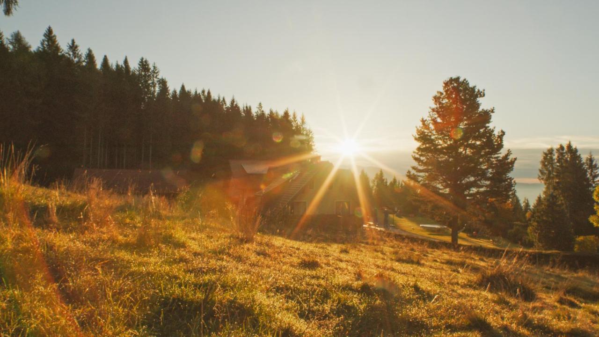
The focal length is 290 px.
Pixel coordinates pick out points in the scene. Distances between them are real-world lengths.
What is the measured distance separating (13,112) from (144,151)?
23.3 metres

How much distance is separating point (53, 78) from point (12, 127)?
9529mm

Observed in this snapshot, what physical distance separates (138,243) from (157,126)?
52999 millimetres

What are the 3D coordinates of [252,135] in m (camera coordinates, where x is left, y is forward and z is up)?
(9.95, 61.97, 7.15)

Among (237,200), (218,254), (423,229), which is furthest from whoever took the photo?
(423,229)

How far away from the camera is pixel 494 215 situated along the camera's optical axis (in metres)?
24.7

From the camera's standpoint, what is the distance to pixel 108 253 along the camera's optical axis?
446 centimetres

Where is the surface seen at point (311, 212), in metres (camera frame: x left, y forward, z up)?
(-1.20, 29.14, -4.44)

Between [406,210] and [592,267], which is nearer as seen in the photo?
[592,267]

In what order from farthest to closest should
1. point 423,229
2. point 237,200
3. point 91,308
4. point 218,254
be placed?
point 423,229 > point 237,200 > point 218,254 > point 91,308

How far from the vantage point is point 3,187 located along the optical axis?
5730 mm

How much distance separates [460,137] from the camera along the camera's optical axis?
2525cm

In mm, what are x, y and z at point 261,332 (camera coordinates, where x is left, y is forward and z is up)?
(419, 3227, -1819)

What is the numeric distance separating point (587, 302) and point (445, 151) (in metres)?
19.0

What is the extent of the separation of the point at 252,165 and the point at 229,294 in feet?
140

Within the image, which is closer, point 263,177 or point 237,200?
point 237,200

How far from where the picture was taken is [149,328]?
3.04m

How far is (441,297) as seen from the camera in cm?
556

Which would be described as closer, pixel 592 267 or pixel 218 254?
pixel 218 254

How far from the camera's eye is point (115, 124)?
48.5 m

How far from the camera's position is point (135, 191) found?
10.7m

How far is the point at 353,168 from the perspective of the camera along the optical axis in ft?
109

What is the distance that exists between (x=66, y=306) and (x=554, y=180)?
70749 mm
